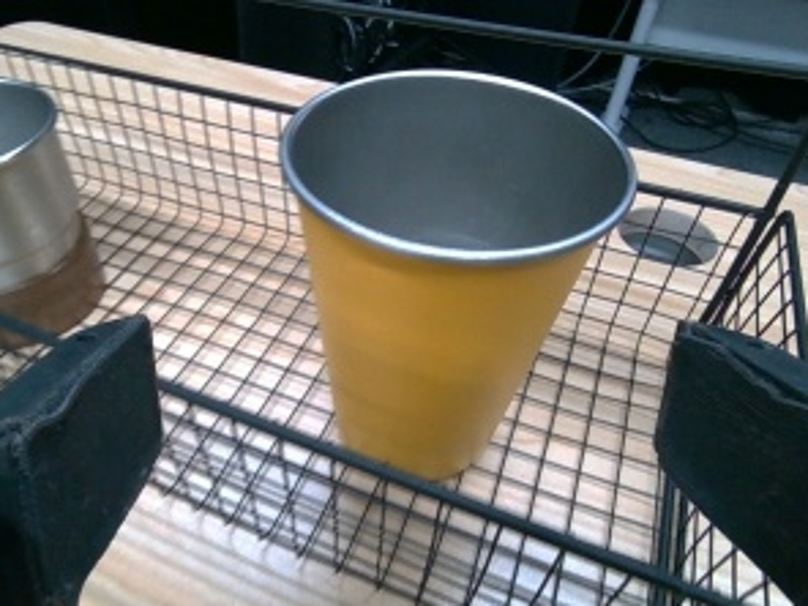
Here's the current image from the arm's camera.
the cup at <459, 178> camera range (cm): 19.5
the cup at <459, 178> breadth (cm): 7.3
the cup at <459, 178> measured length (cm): 10.2
